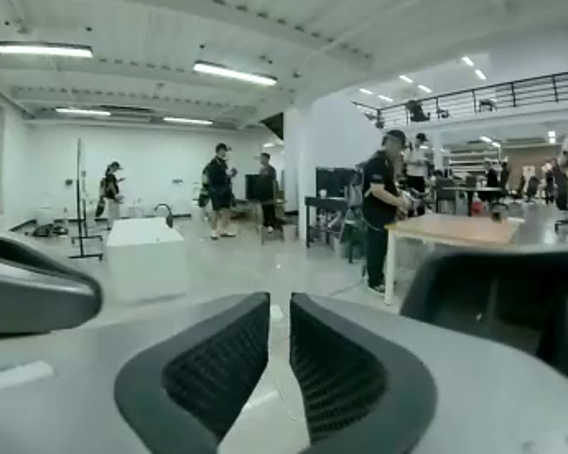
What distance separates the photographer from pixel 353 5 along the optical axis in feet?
5.98

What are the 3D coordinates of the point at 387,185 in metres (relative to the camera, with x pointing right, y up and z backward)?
(1.000, 0.378, -2.265)

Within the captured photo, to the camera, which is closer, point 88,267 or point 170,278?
point 170,278

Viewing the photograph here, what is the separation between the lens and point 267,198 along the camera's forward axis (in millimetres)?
4643

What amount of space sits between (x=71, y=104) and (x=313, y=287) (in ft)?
20.51

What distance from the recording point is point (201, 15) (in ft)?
5.64

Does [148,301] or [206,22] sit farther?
[148,301]

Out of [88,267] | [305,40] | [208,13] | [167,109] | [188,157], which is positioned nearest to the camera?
[208,13]

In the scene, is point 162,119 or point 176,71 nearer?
point 176,71

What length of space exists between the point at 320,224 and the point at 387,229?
2.27 metres

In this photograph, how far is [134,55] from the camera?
8.965 feet

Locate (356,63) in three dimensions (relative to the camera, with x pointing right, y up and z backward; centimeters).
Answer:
(102.8, 223.6, -288.2)

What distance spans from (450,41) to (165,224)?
4379 millimetres

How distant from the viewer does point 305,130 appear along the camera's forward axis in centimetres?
441.1

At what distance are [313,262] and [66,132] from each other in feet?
21.68

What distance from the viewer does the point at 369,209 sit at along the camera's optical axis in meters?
2.42

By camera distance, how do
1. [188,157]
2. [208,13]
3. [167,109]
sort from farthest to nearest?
1. [188,157]
2. [167,109]
3. [208,13]

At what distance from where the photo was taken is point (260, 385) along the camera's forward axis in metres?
1.50

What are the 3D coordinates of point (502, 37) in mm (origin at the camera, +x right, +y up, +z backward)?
(2444, 1922, -1653)

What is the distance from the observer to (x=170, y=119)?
5428 mm

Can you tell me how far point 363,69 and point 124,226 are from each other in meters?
4.03

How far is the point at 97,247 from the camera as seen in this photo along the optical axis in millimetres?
3906

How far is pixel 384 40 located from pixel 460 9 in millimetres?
1043
